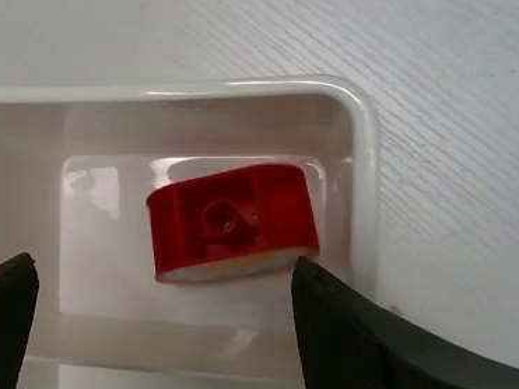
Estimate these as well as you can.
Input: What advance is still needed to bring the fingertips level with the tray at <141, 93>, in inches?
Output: 1.6 in
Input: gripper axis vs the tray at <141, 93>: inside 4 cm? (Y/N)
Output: Y
